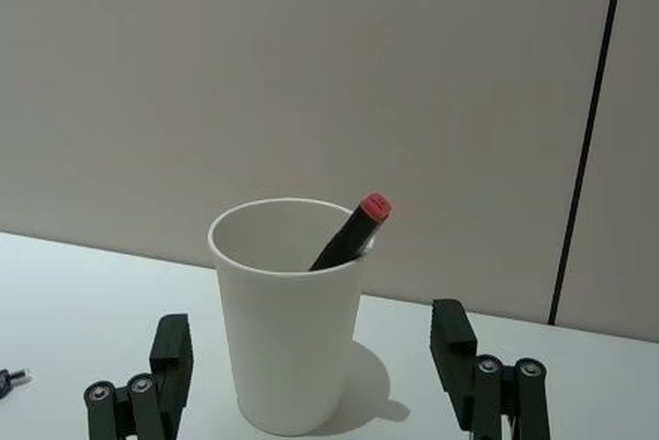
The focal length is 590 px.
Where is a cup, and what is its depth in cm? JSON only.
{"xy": [289, 318], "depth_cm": 27.5}
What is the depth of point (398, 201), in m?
0.413
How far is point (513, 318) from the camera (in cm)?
41.9
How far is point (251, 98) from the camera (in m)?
0.419
